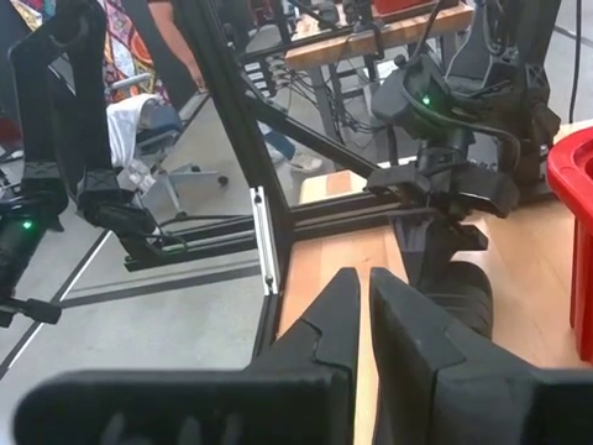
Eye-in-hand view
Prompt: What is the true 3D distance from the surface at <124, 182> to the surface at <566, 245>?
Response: It's about 62.2cm.

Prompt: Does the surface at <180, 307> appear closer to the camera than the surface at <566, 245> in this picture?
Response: no

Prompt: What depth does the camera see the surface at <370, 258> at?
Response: The surface at <370, 258> sits about 54.6cm away.

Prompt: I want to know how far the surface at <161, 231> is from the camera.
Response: 71.8cm, roughly.

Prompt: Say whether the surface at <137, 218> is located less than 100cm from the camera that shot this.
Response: yes

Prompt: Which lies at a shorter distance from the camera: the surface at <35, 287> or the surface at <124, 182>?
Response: It's the surface at <124, 182>.

